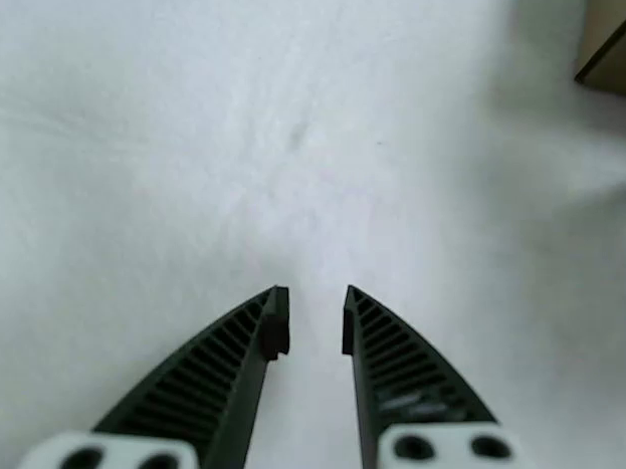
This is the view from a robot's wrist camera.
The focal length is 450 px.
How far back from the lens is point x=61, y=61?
Around 19.0 cm
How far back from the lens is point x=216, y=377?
Around 9.4 cm
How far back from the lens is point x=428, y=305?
Around 15.9 cm
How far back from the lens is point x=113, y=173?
Around 17.4 cm
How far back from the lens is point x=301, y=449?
Around 14.5 cm
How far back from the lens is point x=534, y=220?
Around 16.8 cm
